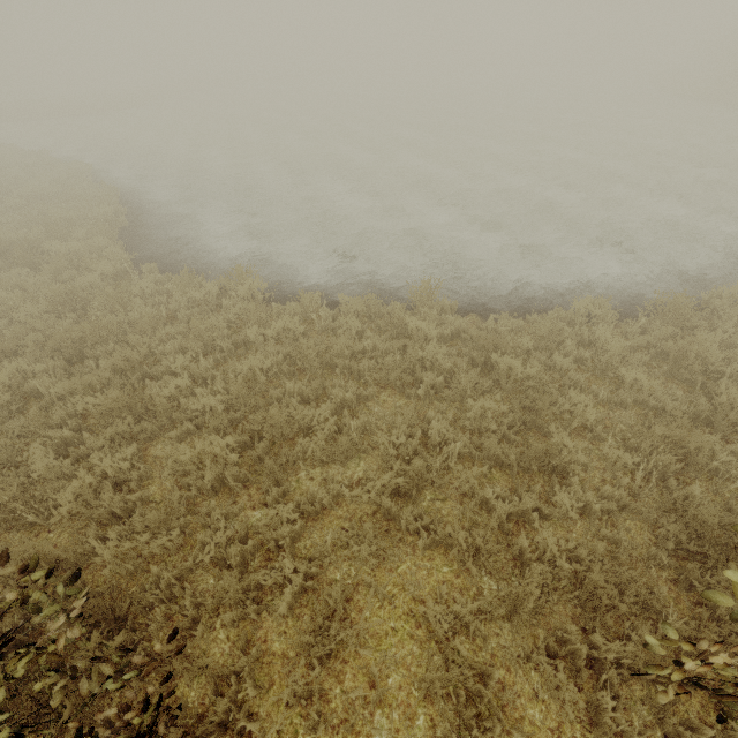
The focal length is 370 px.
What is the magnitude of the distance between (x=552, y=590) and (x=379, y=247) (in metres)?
8.98

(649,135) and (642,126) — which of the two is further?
(642,126)

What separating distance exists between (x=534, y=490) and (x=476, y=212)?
1049cm

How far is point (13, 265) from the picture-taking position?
9.22 m

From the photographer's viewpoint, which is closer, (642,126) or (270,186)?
(270,186)

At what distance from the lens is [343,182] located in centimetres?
1551

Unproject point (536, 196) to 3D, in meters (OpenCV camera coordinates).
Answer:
(6.02, -6.19, 13.25)

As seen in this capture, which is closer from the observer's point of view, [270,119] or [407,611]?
[407,611]

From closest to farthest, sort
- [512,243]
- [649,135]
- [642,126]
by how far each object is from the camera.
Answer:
[512,243] < [649,135] < [642,126]

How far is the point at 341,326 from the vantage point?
22.4 ft

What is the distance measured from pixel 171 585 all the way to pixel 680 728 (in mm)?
4492

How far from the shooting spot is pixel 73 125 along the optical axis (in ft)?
103

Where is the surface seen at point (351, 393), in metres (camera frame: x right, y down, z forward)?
(-0.26, 0.36, 5.37)

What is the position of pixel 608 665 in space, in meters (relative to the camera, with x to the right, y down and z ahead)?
(2.11, 2.62, 3.26)

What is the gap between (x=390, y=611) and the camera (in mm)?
3633

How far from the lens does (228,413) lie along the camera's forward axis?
5.69 metres

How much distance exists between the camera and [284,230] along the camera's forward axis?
11.6 metres

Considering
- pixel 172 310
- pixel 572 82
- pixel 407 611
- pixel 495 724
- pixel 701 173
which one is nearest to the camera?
pixel 495 724

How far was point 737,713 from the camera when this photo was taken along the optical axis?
3000 mm

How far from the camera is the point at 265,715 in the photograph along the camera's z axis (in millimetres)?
3105
